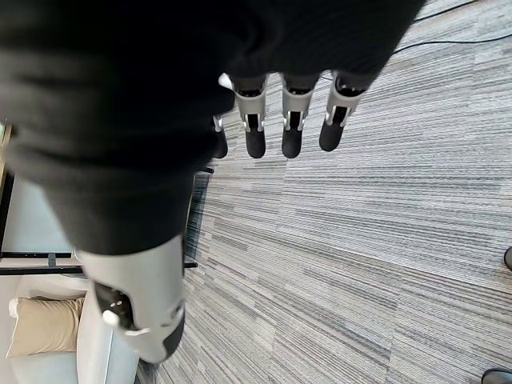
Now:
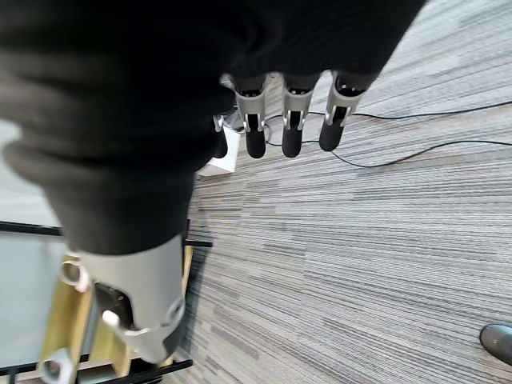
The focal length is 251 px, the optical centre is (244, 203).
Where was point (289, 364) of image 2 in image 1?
[267, 247]
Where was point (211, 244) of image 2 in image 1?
[212, 171]
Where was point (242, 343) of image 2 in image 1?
[234, 241]
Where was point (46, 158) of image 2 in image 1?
on the gripper
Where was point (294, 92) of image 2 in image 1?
on the gripper
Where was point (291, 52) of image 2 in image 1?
on the gripper
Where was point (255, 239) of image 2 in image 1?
[247, 159]
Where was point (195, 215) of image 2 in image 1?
hidden
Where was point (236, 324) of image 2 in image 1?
[230, 228]
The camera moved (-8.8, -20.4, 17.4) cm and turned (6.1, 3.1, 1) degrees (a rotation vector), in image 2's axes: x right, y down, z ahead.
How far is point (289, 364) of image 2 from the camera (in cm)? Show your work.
In image 1: (267, 247)
Lens distortion: small
With the camera's turn undone = (267, 247) rotated by (-6.1, -3.1, -1) degrees = (255, 275)
Parallax in y = 275 − 364 = -89 px
Pixels from centre = 275 − 203 = 72 px
Depth = (focal length × move down − pixels from centre × move ahead) ÷ parallax = (251 × (-20.4) − 72 × 17.4) ÷ (-89) = (-5120.4 − 1252.8) ÷ (-89) = -6373.2 ÷ (-89) = 71.6 cm
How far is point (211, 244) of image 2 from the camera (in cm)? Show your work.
In image 1: (212, 171)
Lens distortion: small
With the camera's turn undone = (212, 171) rotated by (-6.1, -3.1, -1) degrees = (198, 198)
Parallax in y = 198 − 244 = -46 px
Pixels from centre = 198 − 203 = -5 px
Depth = (focal length × move down − pixels from centre × move ahead) ÷ parallax = (251 × (-20.4) − (-5) × 17.4) ÷ (-46) = (-5120.4 − (-87)) ÷ (-46) = -5033.4 ÷ (-46) = 109.4 cm
